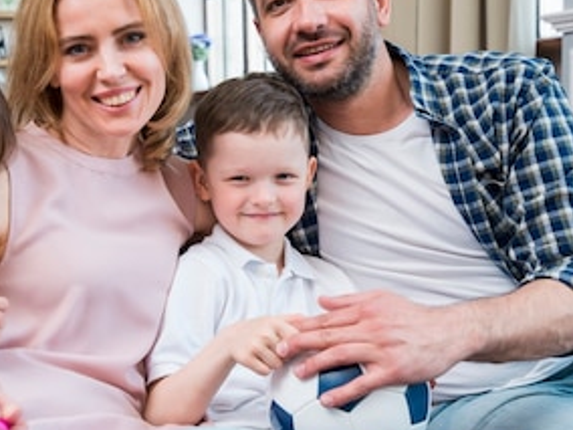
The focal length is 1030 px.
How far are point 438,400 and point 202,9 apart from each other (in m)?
5.59

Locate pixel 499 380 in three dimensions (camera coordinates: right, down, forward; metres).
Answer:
(0.29, 0.23, 1.47)

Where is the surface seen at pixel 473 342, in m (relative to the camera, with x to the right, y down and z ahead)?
(0.23, 0.16, 1.30)

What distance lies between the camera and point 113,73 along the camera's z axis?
1.28 meters

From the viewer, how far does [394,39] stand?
13.7 ft

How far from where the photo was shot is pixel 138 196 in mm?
1366

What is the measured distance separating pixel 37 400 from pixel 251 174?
16.6 inches

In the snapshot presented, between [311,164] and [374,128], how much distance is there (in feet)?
0.52

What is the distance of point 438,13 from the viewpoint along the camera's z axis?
12.9 feet

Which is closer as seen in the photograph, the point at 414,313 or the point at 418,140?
the point at 414,313

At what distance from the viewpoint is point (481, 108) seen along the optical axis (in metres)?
1.56

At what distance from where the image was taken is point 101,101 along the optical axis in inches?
51.3

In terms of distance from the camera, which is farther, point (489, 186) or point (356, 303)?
point (489, 186)

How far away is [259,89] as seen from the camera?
1417mm

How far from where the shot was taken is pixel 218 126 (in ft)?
4.54

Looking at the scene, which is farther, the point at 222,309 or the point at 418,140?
the point at 418,140

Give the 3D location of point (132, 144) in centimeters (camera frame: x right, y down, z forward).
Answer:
(-22, -10, 143)

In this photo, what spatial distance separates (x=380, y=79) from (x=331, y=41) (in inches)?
4.6

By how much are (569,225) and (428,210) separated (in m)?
0.20

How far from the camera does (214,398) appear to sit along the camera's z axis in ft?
4.27

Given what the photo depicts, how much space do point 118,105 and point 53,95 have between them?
0.13 meters
